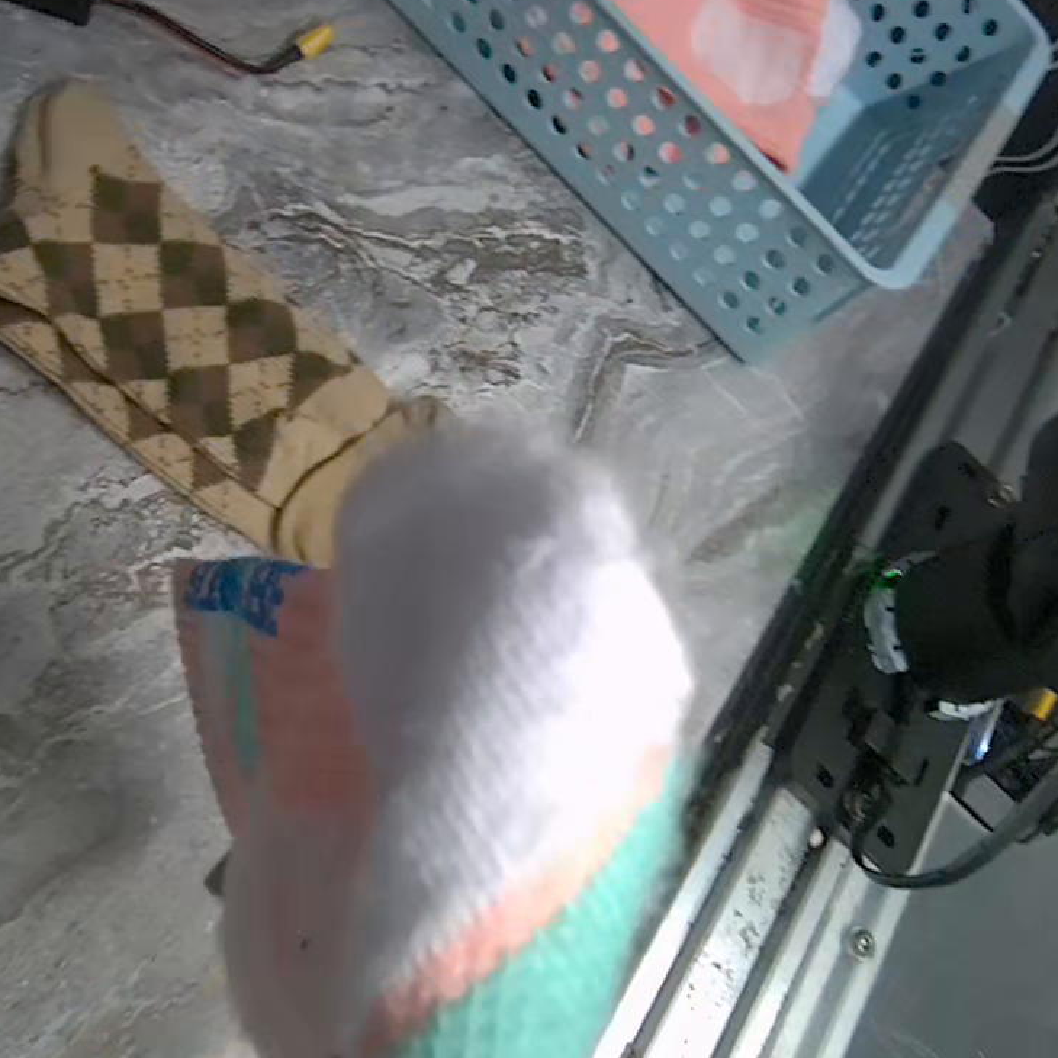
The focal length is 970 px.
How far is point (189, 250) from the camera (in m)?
0.356
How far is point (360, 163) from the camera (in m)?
0.408
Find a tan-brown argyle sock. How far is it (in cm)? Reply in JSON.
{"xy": [154, 322], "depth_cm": 34.8}
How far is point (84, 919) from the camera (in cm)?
29.8
